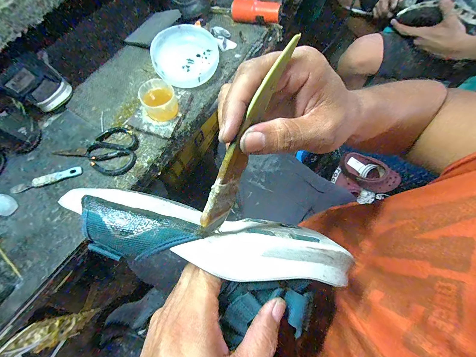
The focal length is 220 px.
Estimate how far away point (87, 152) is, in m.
0.45
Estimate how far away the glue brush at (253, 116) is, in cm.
15.1
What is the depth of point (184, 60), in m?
0.48
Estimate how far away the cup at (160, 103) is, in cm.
45.3
